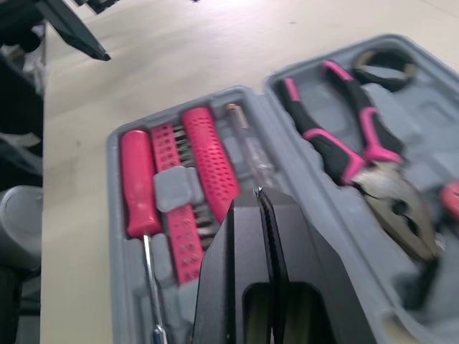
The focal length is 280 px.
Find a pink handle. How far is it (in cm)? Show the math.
Location: (220, 185)
Opposite edges: (197, 169), (227, 159)
Apparent size = √((227 − 197)² + (169 − 159)²) = 32 px
True size ≈ 2.2 cm
Depth = focal length × true size / apparent size = 280 × 2.2 / 32 = 19.2 cm
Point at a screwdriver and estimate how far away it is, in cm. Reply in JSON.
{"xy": [138, 168], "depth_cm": 19.9}
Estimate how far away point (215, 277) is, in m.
0.062
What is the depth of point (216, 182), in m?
0.178
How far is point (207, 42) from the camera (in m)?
0.304
